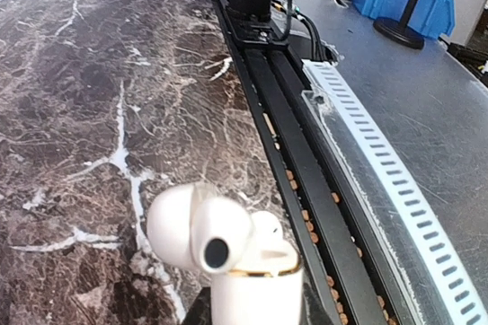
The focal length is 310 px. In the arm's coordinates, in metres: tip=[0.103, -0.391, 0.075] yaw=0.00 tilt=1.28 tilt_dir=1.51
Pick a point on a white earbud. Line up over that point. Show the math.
White earbud: at (193, 228)
Where the gripper would land: (256, 298)
Gap right in the picture ≈ -0.022 m
Gap up in the picture ≈ 0.000 m
Picture right, in the arm's axes = (cos(yaw), sin(yaw)) = (cos(0.00), sin(0.00)) = (1.000, 0.000)
Picture up, in the arm's axes = (-sin(yaw), cos(yaw)) = (0.000, 1.000)
Move = gap right * picture right + gap up * picture up = -0.022 * (1.000, 0.000) + 0.000 * (0.000, 1.000) = (-0.022, 0.000) m
New position = tip + move = (0.103, -0.391) + (-0.022, 0.000) = (0.081, -0.391) m
Length of the move = sqrt((-0.022)^2 + 0.000^2) = 0.022 m
Already lined up (within 0.02 m)? 0.022 >= 0.02, so no
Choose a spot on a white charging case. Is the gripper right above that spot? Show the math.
White charging case: at (255, 300)
Where the gripper would land: (256, 298)
Gap right in the picture ≈ -0.008 m
Gap up in the picture ≈ -0.013 m
Picture right, in the arm's axes = (cos(yaw), sin(yaw)) = (cos(0.00), sin(0.00)) = (1.000, 0.000)
Picture up, in the arm's axes = (-sin(yaw), cos(yaw)) = (0.000, 1.000)
Move = gap right * picture right + gap up * picture up = -0.008 * (1.000, 0.000) + (-0.013) * (0.000, 1.000) = (-0.008, -0.013) m
New position = tip + move = (0.103, -0.391) + (-0.008, -0.013) = (0.095, -0.404) m
Length of the move = sqrt((-0.008)^2 + (-0.013)^2) = 0.015 m
Lined up (within 0.02 m)? 0.015 < 0.02, so yes
